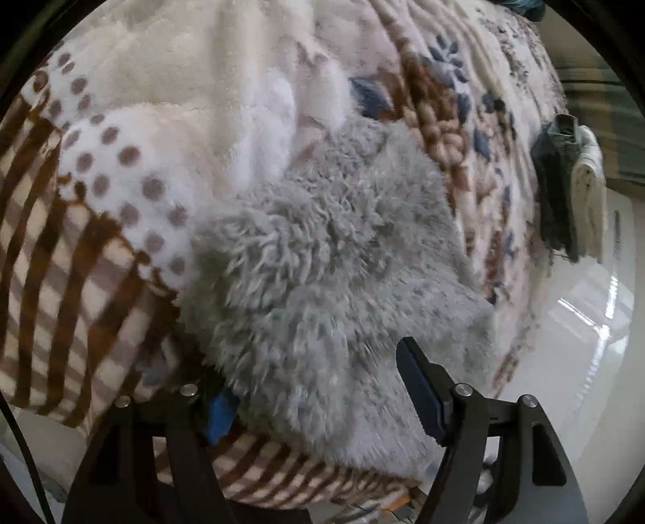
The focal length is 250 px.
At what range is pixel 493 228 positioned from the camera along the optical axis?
0.820 feet

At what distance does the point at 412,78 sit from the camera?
0.15 metres

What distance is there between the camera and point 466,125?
18.9cm

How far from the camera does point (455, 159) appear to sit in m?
0.19

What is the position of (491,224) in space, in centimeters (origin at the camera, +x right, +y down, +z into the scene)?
(20.1, -6.6, 24.6)

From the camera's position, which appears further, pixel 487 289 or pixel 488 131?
pixel 487 289

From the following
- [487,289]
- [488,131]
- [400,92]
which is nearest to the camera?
[400,92]

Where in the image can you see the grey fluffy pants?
(323,262)

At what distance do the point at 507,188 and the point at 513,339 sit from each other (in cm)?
34.4

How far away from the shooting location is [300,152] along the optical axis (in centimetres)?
12.7

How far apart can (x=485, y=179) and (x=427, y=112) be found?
0.380 ft

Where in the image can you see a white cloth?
[588, 201]

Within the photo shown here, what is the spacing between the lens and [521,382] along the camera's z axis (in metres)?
0.57

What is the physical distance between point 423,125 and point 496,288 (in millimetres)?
250

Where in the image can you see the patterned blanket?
(182,100)

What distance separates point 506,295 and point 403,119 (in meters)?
0.32

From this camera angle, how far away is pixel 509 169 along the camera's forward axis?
0.25 m

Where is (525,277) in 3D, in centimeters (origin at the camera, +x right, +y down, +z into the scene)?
(38.4, -0.2, 35.8)

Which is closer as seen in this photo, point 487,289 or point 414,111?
point 414,111

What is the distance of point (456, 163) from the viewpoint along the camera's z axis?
0.19 meters
